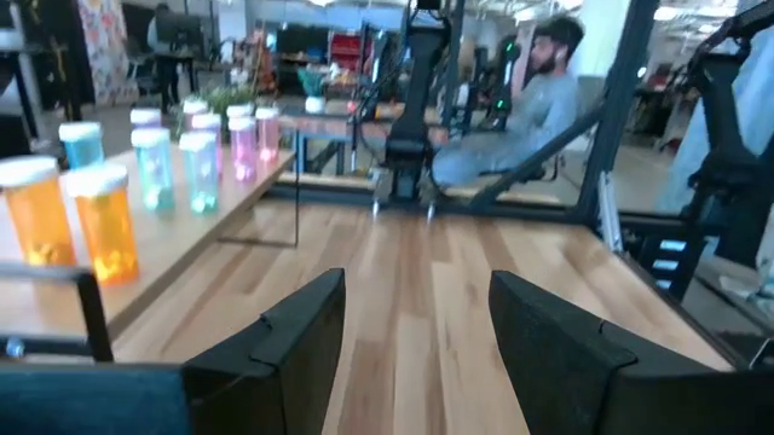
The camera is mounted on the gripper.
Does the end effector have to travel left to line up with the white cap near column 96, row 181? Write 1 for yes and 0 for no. 1
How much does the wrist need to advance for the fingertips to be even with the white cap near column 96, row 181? 0.097 m
